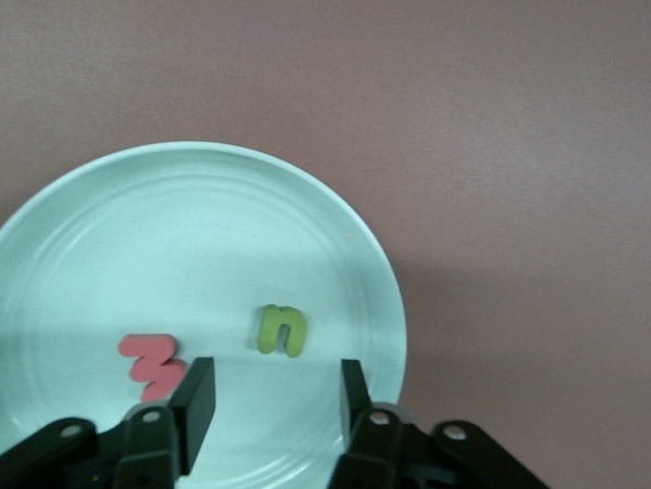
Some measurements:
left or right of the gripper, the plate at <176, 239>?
left

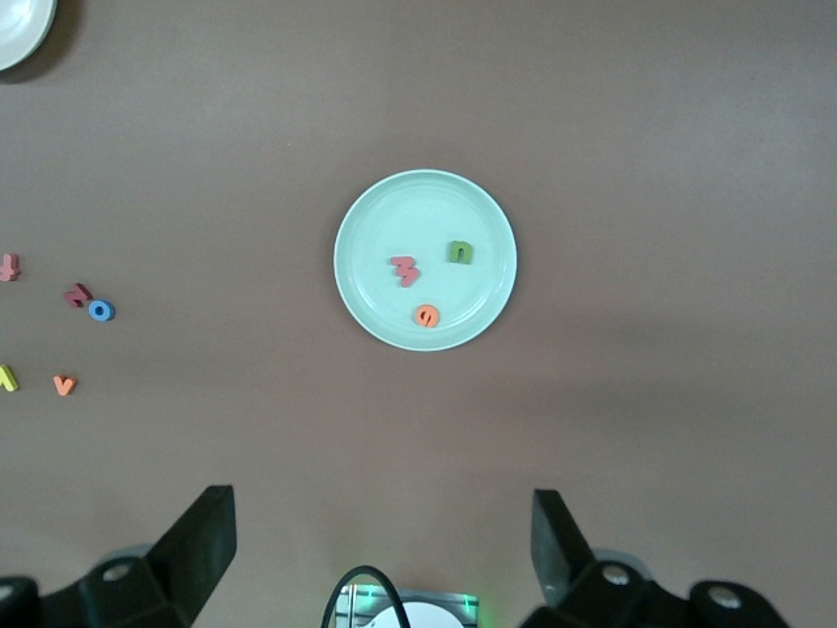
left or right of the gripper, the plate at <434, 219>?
right

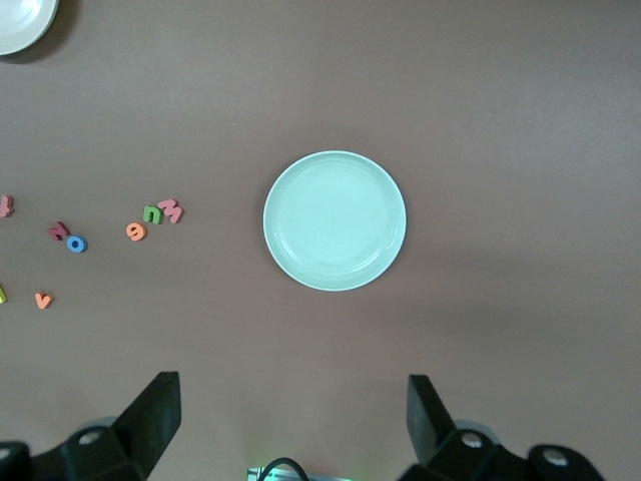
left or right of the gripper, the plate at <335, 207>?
right

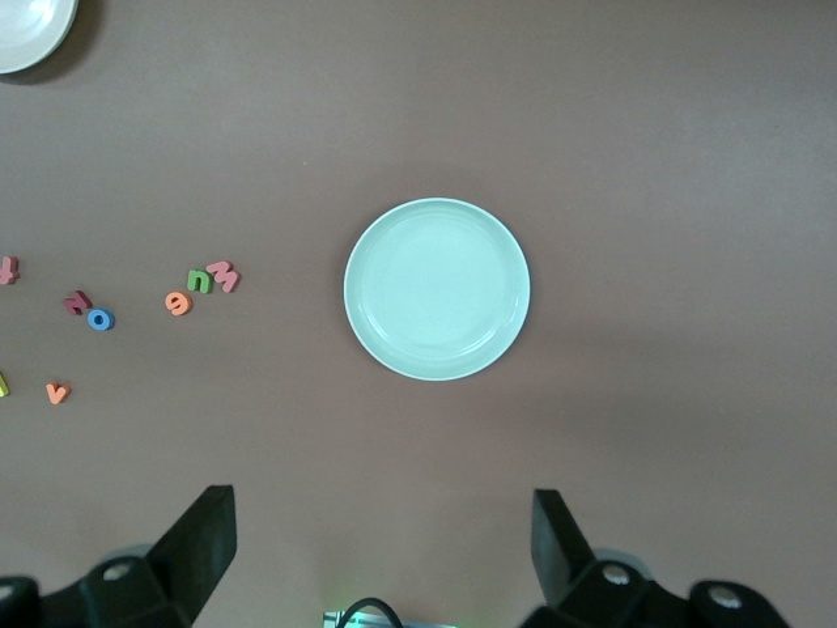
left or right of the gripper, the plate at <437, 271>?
right

